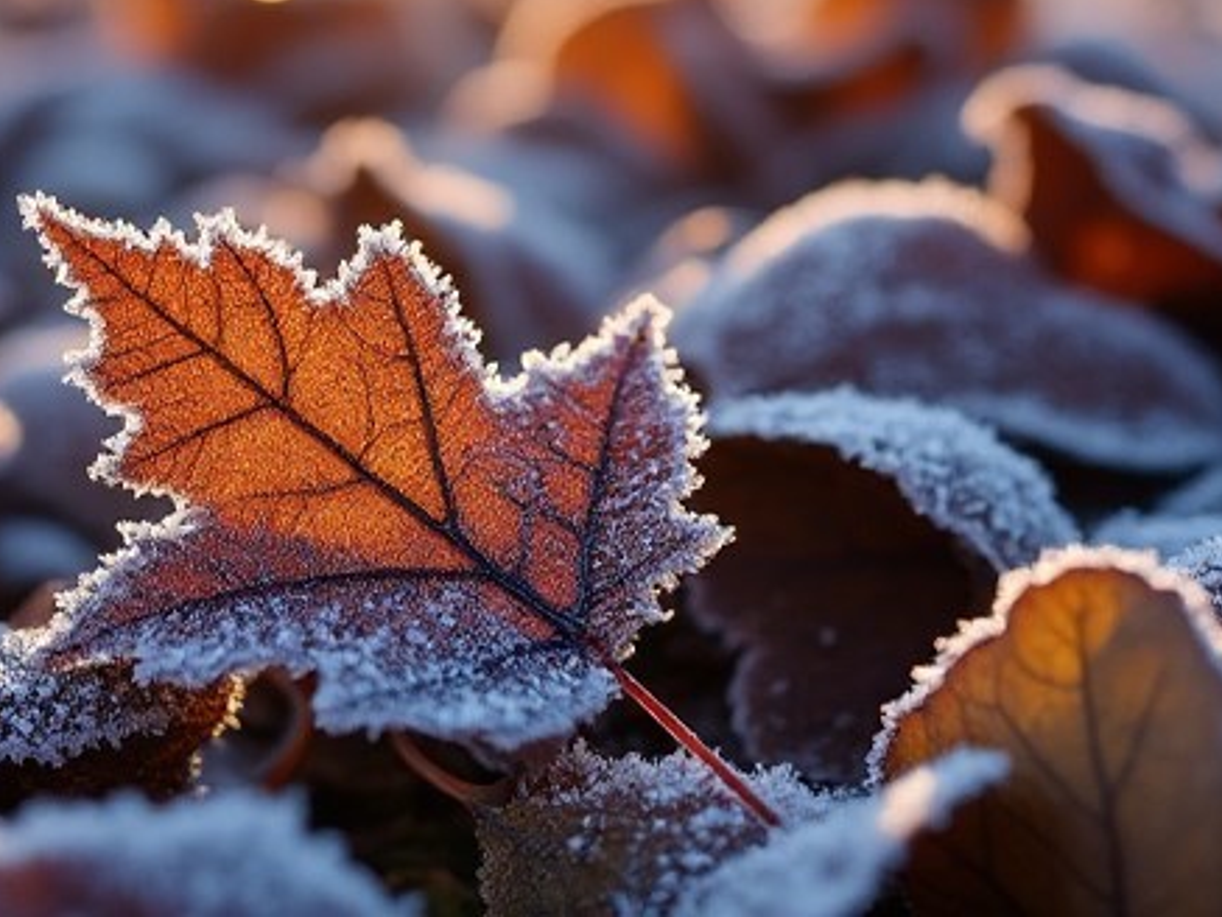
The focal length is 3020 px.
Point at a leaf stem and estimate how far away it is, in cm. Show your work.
Location: (692, 742)
Endpoints: (599, 655), (778, 826)
Size in pixels = √((778 − 599)² + (826 − 655)²) = 248 px
Real size ≈ 2.3 cm
Distance from the camera = focal length × real size / size in pixels = 3020 × 2.3 / 248 = 28.0 cm
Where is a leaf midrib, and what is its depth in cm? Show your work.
Location: (359, 468)
Endpoints: (74, 244), (588, 647)
Size in pixels = √((588 − 74)² + (647 − 244)²) = 653 px
Real size ≈ 6.1 cm
Distance from the camera = focal length × real size / size in pixels = 3020 × 6.1 / 653 = 28.2 cm
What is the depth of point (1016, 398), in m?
0.381
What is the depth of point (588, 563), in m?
0.282
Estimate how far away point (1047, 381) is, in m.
0.387
